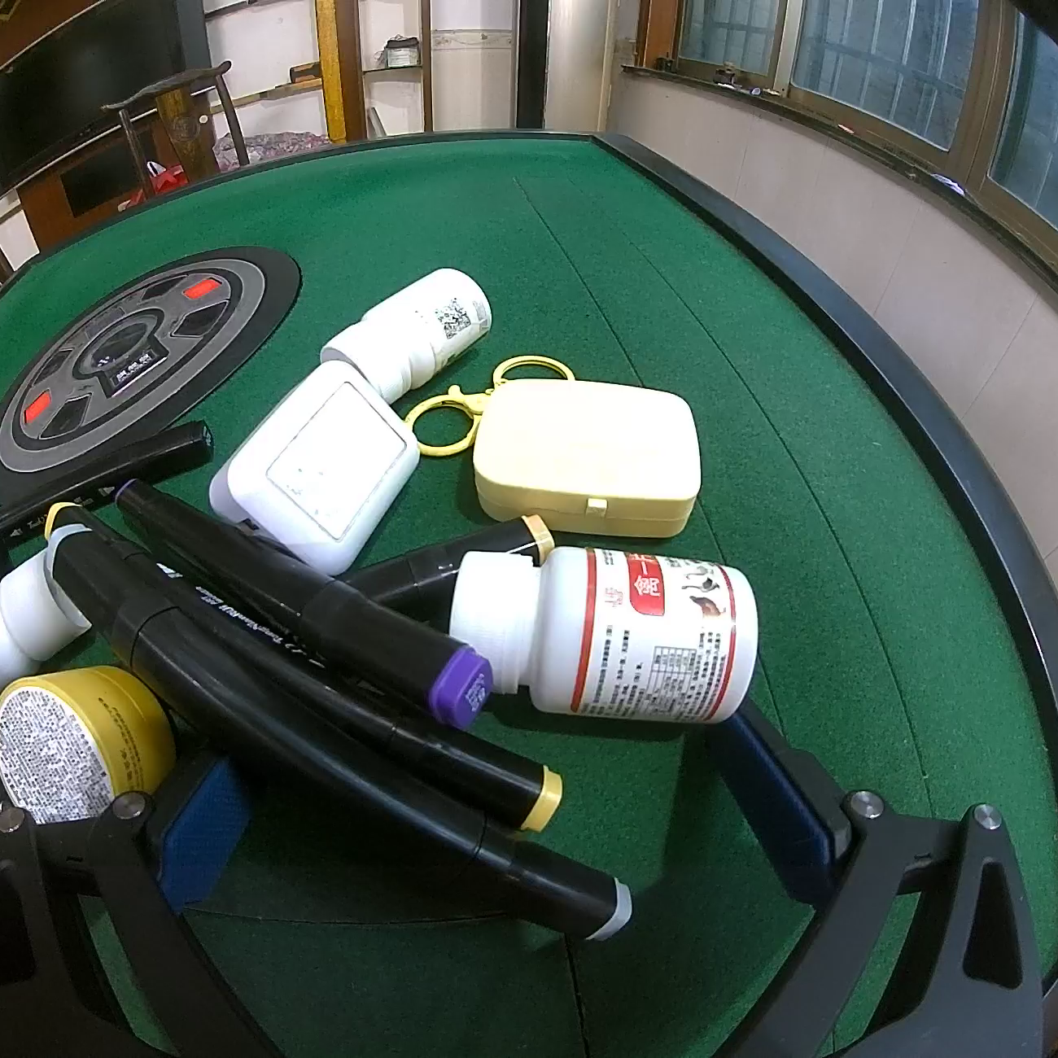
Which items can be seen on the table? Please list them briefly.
Black markers, white bottles, a pale yellow case, a white case and a round yellow container.

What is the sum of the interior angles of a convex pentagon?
The interior angles of a convex pentagon add up to 540 degrees.

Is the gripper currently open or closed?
The gripper is open, with its two jaws held apart.

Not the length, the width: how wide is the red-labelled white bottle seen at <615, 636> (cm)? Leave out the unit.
3.3

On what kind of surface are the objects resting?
A green felt-like tabletop with a dark border.

